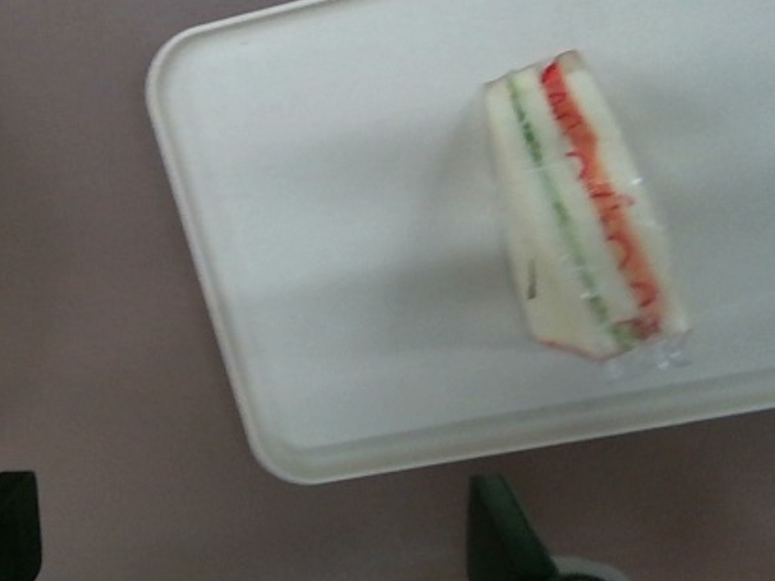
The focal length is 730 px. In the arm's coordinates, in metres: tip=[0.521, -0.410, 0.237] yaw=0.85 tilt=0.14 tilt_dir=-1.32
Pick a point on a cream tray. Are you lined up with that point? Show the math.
Cream tray: at (328, 260)
Spot straight below the gripper: (322, 223)
Error right in the image ≈ 0.003 m
Error up in the image ≈ -0.021 m
Image right, in the arm's axes = (cos(yaw), sin(yaw)) = (cos(0.85), sin(0.85)) = (0.660, 0.751)
Image up, in the arm's axes = (-sin(yaw), cos(yaw)) = (-0.751, 0.660)
Move = error right * image right + error up * image up = 0.003 * (0.660, 0.751) + (-0.021) * (-0.751, 0.660) = (0.018, -0.012) m
Target = tip + move = (0.521, -0.410) + (0.018, -0.012) = (0.539, -0.422) m
Length of the move = sqrt(0.018^2 + (-0.012)^2) = 0.022 m
Lined up (within 0.02 m)? 0.022 >= 0.02, so no
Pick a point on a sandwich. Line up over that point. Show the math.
Sandwich: at (582, 211)
Spot straight below the gripper: (322, 223)
Error right in the image ≈ 0.116 m
Error up in the image ≈ 0.022 m
Image right, in the arm's axes = (cos(yaw), sin(yaw)) = (cos(0.85), sin(0.85)) = (0.660, 0.751)
Image up, in the arm's axes = (-sin(yaw), cos(yaw)) = (-0.751, 0.660)
Move = error right * image right + error up * image up = 0.116 * (0.660, 0.751) + 0.022 * (-0.751, 0.660) = (0.060, 0.102) m
Target = tip + move = (0.521, -0.410) + (0.060, 0.102) = (0.581, -0.308) m
Length of the move = sqrt(0.060^2 + 0.102^2) = 0.118 m
Lined up to begin with (within 0.02 m)? 0.118 >= 0.02, so no
